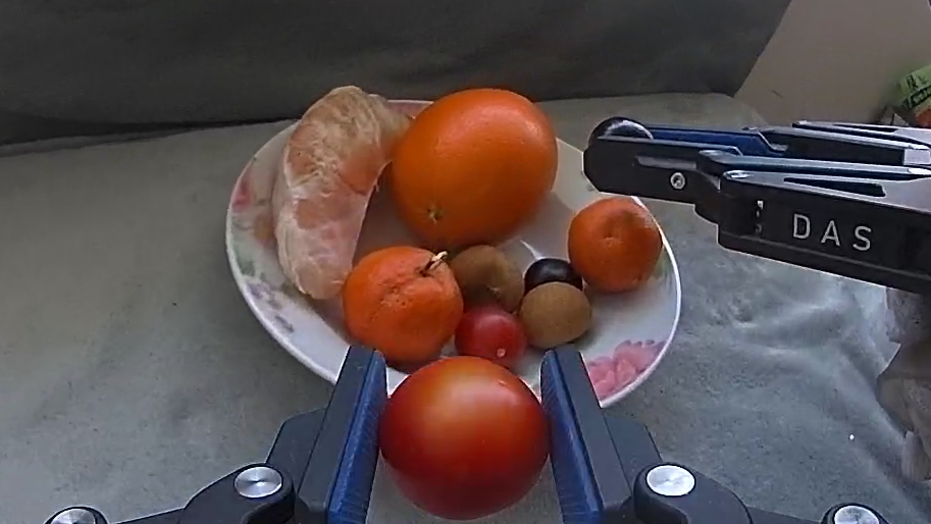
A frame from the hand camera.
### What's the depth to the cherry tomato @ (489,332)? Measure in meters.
~0.21 m

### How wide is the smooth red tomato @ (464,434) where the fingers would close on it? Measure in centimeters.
~3 cm

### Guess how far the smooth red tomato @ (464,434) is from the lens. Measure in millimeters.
~99 mm

